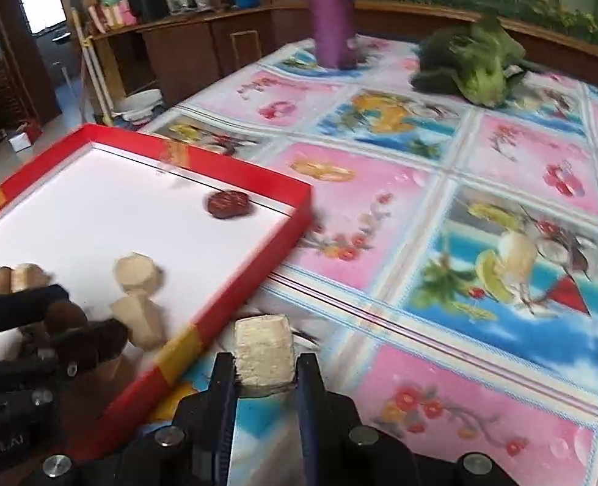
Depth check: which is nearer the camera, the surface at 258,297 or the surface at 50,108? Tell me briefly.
Going with the surface at 258,297.
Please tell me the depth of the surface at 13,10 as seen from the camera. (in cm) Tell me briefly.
Around 209.3 centimeters.
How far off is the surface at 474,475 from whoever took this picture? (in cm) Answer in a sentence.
Its depth is about 6.2 centimeters.
